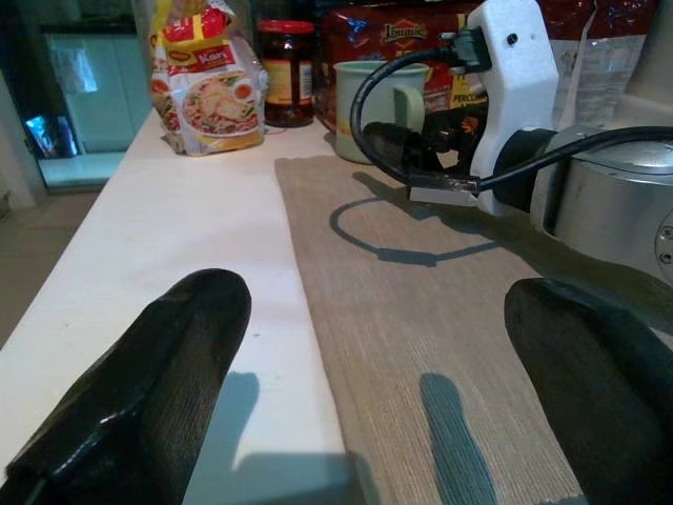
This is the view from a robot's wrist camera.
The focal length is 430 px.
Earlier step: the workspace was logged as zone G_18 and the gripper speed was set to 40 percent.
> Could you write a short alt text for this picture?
A robot gripper's two dark fingers reach over a white table with a beige mat, with food packages, a jar and a mug at the back.
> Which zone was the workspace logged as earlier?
The workspace was logged as zone G_18.
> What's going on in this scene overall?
Two dark gripper fingers point out over a white table partly covered by a ribbed beige mat. Groceries and a mug are lined up at the far end, and a white and silver piece of robotic-looking equipment with a black cable stands on the right. The area in front of the fingers is mostly clear, apart from shadows.
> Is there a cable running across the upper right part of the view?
Yes, a black cable loops across the upper right.
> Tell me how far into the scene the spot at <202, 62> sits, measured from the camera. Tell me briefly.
It's about 39.3 cm away.
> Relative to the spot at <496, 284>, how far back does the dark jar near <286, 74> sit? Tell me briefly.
That's about 23.4 cm.
